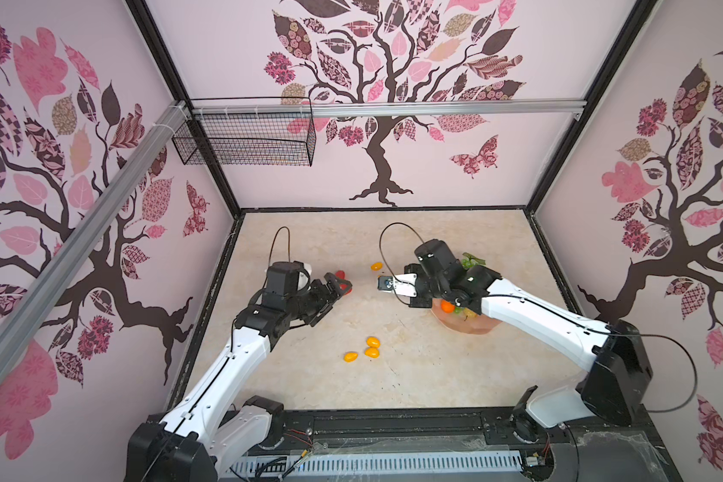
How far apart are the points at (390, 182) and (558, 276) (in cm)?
68.3
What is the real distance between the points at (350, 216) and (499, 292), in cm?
77.1
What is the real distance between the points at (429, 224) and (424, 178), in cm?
17.9
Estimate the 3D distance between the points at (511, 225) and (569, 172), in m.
0.261
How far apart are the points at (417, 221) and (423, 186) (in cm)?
14.1
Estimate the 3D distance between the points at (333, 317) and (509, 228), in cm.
72.7
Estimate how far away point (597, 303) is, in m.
0.947
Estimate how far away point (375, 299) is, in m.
0.991
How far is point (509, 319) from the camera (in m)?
0.535
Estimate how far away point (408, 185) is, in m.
1.215
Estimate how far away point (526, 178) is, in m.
1.211
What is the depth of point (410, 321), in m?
0.941
